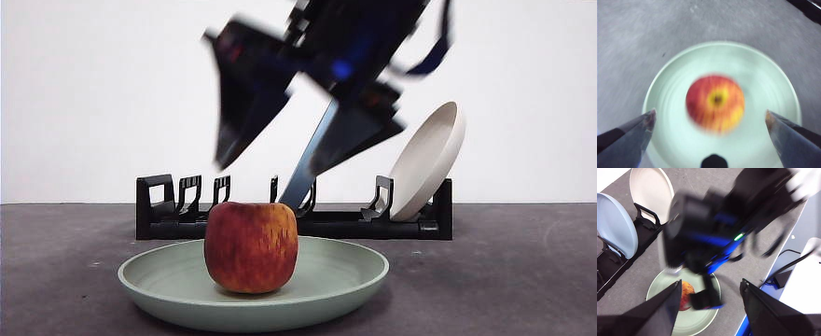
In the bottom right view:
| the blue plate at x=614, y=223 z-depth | 471 millimeters. |
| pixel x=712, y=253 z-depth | 215 millimeters. |
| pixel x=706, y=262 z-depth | 225 millimeters. |
